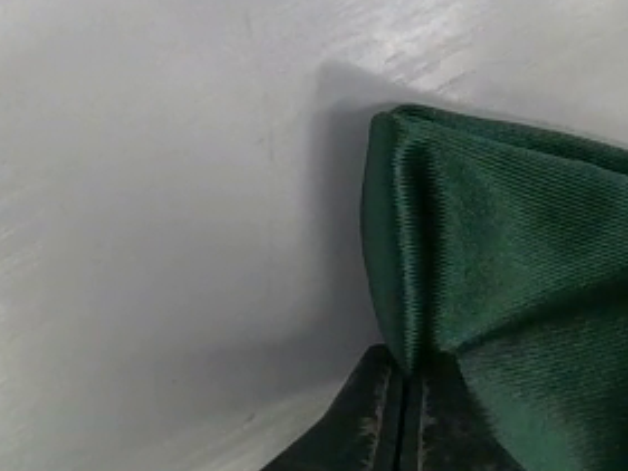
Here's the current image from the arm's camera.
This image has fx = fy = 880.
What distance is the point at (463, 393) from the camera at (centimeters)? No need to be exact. The range from the camera to the point at (463, 393) is 11 cm.
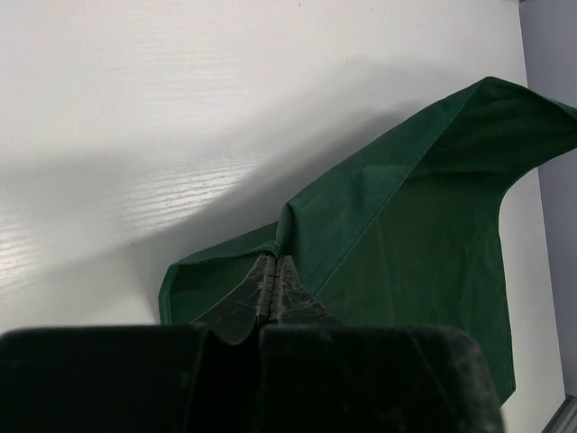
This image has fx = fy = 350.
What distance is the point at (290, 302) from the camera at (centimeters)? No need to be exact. The range from the camera to the point at (290, 302) is 9 cm.
